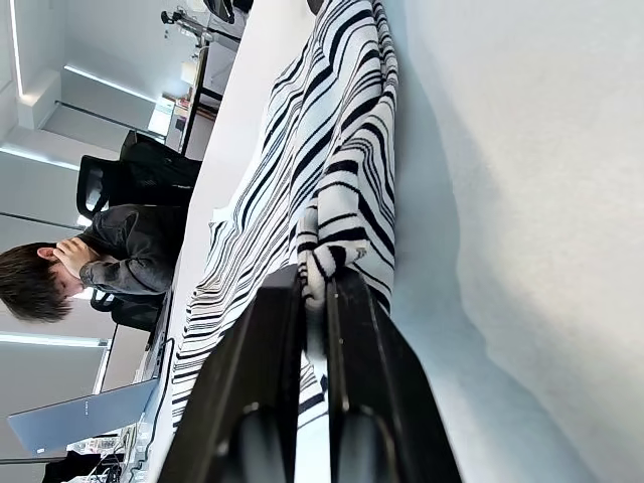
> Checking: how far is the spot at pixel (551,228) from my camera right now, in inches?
Around 2.8 in.
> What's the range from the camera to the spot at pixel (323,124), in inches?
6.4 in, roughly.
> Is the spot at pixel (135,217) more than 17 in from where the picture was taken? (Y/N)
Y
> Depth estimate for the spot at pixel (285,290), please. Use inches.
That's 2.9 in.
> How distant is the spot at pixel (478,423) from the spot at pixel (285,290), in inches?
The distance is about 2.3 in.
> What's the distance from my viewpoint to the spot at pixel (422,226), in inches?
It's roughly 4.1 in from the lens.
